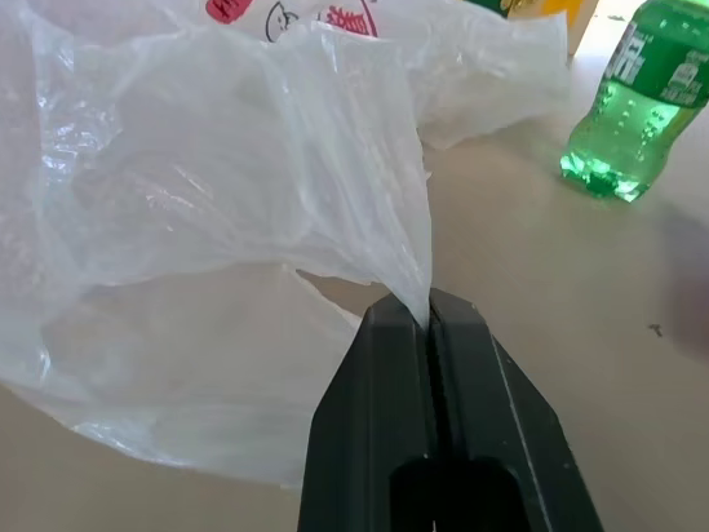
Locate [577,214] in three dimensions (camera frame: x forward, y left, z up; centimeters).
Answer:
(29.8, -13.3, 3.0)

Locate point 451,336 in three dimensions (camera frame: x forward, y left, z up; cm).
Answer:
(7.4, -1.4, -1.0)

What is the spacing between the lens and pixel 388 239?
0.09 meters

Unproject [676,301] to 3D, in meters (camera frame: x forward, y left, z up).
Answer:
(0.245, -0.159, -0.018)

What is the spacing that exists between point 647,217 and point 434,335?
0.966 ft

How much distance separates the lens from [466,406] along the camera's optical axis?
6.3 cm

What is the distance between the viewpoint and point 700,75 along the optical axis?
0.876 ft

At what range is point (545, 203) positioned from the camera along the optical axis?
0.30 meters

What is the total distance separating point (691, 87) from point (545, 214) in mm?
102

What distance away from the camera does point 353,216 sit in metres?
0.09

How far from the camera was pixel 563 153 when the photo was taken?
0.36 meters

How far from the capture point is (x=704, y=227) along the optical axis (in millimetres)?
314

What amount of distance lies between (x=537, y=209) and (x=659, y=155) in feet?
0.29

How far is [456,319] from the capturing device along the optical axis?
0.08m

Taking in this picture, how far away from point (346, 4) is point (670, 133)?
0.20m

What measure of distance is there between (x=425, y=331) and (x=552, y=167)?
0.30m

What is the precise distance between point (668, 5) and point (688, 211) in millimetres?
132

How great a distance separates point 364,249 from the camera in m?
0.09
